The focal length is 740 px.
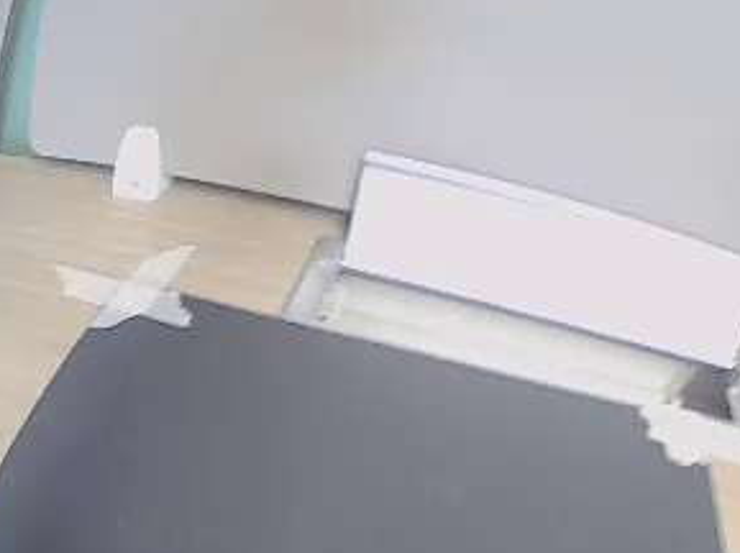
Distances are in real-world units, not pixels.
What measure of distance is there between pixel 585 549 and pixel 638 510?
0.047 meters

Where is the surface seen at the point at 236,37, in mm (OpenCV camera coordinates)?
(-106, -182, 491)

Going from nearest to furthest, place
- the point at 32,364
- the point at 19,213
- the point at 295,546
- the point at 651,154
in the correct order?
the point at 295,546
the point at 32,364
the point at 651,154
the point at 19,213

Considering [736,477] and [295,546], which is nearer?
[295,546]

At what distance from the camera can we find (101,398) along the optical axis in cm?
37.0

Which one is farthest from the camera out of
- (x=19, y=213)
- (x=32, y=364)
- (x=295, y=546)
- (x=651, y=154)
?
(x=19, y=213)

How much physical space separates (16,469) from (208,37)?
13.31 inches

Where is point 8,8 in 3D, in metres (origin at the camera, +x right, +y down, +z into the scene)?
(-0.406, -0.305, 0.549)

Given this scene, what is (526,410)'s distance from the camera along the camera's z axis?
415mm

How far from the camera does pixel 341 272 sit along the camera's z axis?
54.4 centimetres

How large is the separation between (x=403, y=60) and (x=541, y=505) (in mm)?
305

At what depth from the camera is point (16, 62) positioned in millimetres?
589

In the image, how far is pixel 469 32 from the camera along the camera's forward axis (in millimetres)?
459

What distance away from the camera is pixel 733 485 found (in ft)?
1.254

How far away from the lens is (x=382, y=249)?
538 millimetres

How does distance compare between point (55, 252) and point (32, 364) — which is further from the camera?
point (55, 252)

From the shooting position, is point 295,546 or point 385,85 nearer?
point 295,546

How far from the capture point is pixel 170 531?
0.305m

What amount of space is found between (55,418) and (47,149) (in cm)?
32.7

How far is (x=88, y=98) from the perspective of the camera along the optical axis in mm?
539

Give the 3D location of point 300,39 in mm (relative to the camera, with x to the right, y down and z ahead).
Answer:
(-55, -173, 485)

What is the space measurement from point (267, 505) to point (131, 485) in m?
0.071

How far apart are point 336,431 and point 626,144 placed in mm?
278
